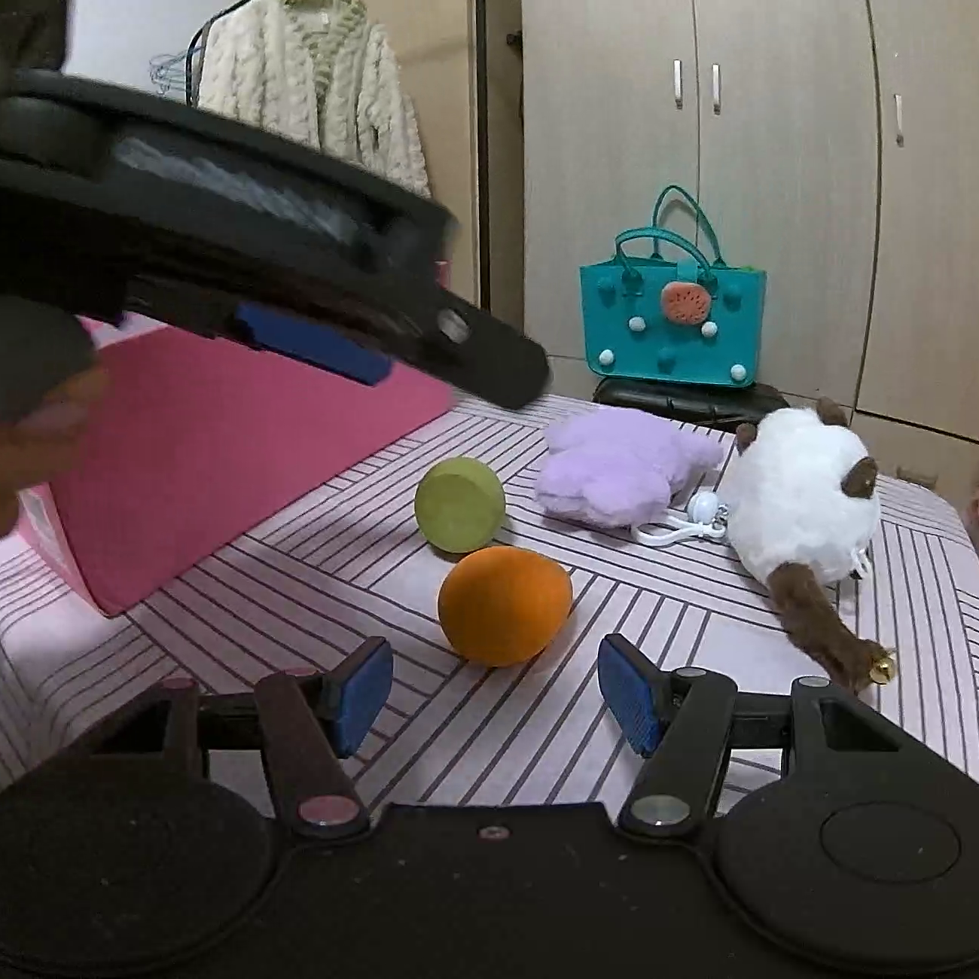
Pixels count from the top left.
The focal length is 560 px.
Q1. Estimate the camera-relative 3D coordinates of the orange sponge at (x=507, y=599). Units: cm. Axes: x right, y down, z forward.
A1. [0.5, 2.4, 17.4]

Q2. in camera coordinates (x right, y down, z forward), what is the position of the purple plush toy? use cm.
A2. [5.8, -2.6, 25.6]

